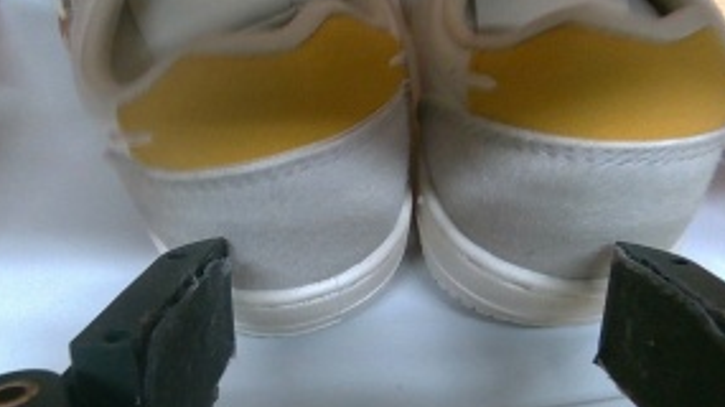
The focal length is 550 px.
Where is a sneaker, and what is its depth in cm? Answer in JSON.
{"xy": [298, 97], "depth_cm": 7.8}
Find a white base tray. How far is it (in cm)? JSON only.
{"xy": [421, 393], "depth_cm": 12.3}
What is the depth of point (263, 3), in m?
0.095
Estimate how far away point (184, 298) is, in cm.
7.5
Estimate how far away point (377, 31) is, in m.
0.091
